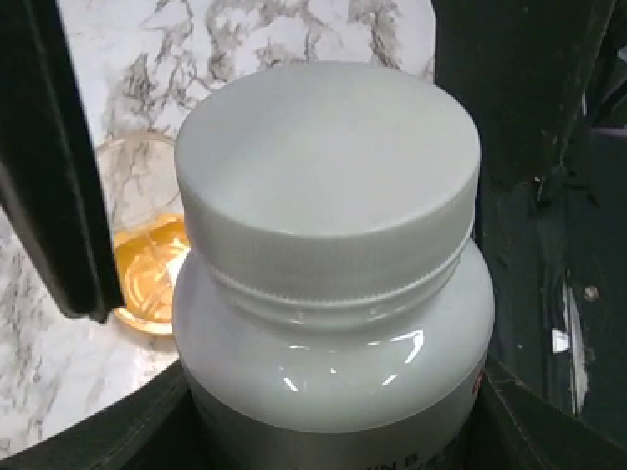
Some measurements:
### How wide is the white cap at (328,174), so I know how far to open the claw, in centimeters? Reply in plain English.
The width across the white cap at (328,174) works out to 3.5 cm.

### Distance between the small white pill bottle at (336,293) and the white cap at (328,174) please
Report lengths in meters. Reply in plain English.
The white cap at (328,174) lies at a distance from the small white pill bottle at (336,293) of about 0.014 m.

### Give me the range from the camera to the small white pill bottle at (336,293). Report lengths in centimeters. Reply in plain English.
The small white pill bottle at (336,293) is at a depth of 7.7 cm.

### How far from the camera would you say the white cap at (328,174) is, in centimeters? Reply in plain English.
Seen from the camera, the white cap at (328,174) lies at a depth of 7.7 cm.

